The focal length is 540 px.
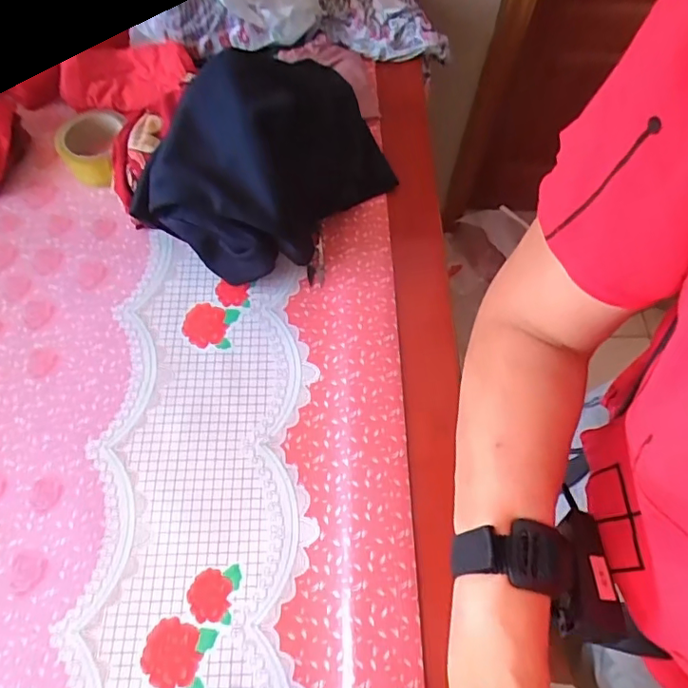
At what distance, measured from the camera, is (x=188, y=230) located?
610 mm

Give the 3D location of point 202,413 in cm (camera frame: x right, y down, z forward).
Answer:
(-15.6, 7.7, 59.6)

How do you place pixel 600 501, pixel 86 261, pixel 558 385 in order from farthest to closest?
pixel 86 261 → pixel 600 501 → pixel 558 385

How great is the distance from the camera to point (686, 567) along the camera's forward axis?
28.0 centimetres

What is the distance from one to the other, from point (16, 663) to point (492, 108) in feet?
3.992

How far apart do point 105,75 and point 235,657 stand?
29.77 inches

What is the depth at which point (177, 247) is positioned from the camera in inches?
26.59

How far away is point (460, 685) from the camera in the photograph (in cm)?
28.1

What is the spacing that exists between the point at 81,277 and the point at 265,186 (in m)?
0.272

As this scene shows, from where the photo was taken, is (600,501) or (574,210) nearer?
(574,210)

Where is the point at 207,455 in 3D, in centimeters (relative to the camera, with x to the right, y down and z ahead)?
(-14.5, 11.9, 57.4)

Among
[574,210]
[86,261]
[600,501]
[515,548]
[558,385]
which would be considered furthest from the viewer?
[86,261]

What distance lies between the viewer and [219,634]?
19.79 inches

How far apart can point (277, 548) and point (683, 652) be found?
354 mm

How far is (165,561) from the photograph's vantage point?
529 mm

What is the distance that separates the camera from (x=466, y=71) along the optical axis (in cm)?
102.1

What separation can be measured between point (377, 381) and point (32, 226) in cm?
48.0

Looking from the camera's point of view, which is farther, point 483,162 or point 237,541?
point 483,162

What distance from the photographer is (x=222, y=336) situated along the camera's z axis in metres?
0.639

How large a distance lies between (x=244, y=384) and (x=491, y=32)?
96.2 centimetres

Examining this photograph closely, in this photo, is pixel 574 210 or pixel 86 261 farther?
pixel 86 261

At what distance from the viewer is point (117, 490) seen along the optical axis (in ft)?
1.821

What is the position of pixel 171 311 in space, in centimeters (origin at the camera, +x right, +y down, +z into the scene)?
(-20.8, -3.9, 65.1)
